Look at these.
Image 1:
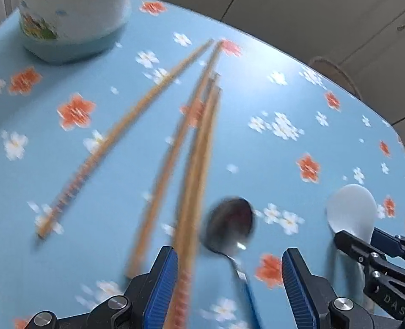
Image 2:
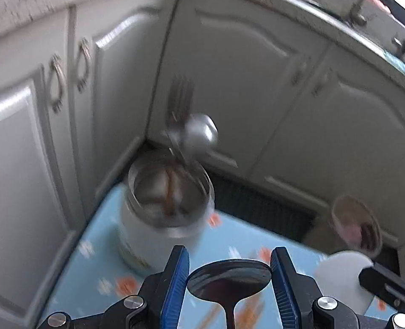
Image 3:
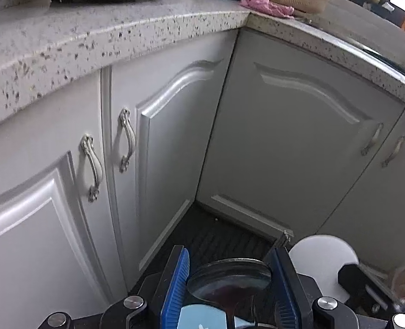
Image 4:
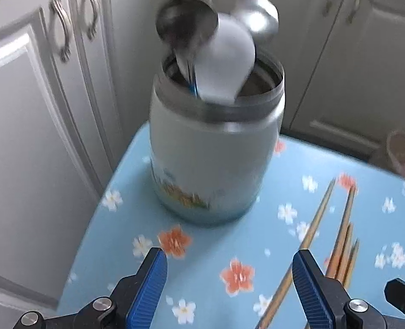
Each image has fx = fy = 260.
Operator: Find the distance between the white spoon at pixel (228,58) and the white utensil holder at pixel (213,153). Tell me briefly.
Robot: Around 0.070 m, point to point.
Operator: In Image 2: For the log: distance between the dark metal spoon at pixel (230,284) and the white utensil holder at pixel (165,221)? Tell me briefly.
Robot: Close to 0.127 m.
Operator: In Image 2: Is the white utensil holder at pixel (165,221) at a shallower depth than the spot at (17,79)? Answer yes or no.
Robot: yes
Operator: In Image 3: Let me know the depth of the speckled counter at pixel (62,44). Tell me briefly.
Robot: 0.172 m.
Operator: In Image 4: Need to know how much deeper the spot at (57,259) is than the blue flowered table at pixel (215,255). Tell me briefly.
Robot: 0.220 m behind.
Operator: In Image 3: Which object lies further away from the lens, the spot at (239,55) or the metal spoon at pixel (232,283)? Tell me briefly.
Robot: My answer is the spot at (239,55).
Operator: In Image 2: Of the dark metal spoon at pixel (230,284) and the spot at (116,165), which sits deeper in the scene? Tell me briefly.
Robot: I'd go with the spot at (116,165).
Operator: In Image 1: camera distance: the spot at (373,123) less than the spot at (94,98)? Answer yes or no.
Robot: no
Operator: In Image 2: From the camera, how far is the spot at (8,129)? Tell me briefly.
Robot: About 0.299 m.
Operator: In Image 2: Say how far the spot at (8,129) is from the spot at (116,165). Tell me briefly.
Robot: I get 0.589 m.
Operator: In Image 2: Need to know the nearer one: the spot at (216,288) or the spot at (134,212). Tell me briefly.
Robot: That's the spot at (216,288).
